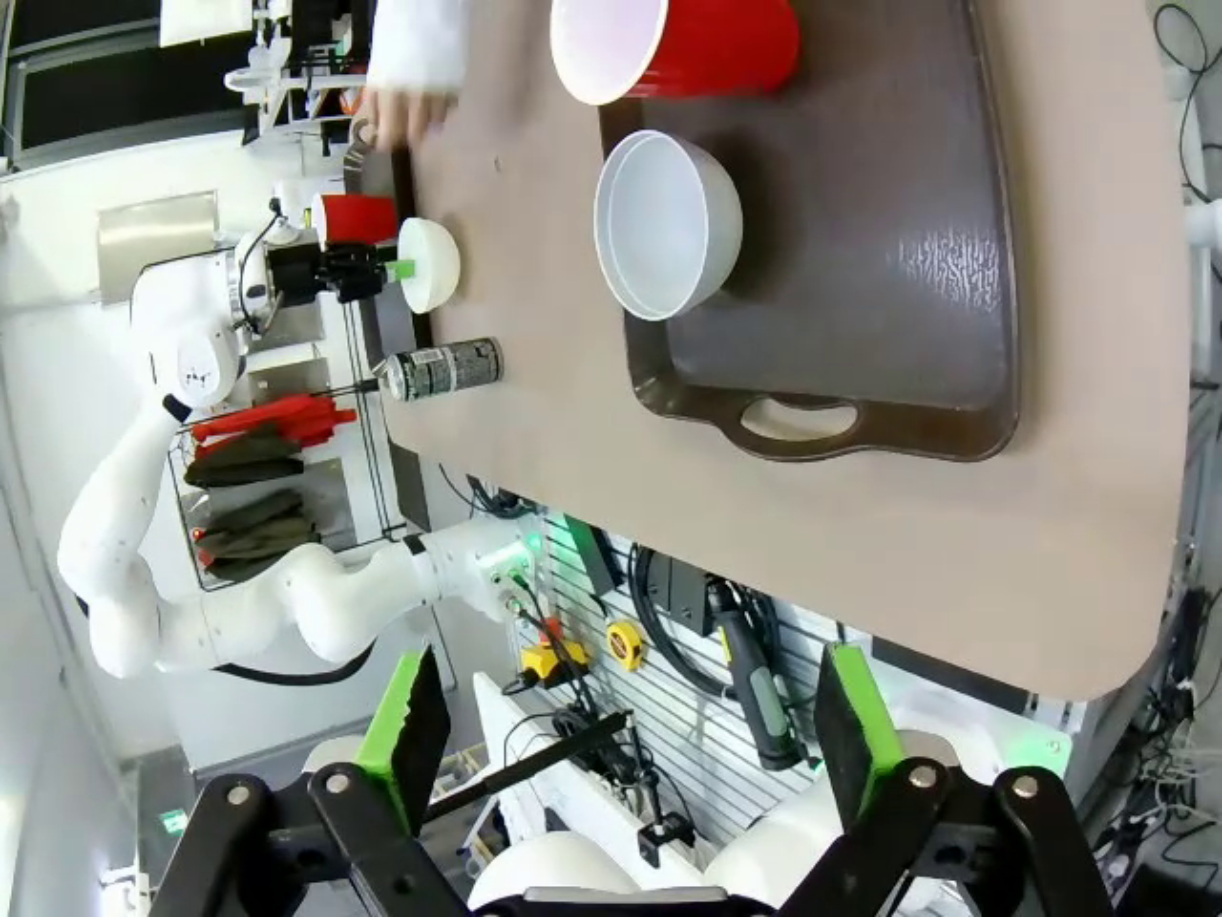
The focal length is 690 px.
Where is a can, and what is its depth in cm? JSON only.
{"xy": [468, 363], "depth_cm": 70.5}
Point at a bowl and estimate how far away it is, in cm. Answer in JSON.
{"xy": [669, 209], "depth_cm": 42.5}
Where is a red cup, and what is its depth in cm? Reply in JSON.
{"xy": [676, 48], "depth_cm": 26.9}
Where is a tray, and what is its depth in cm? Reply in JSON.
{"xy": [867, 300], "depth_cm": 34.0}
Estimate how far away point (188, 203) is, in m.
3.090
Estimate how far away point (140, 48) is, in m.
2.637
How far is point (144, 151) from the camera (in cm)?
285.9
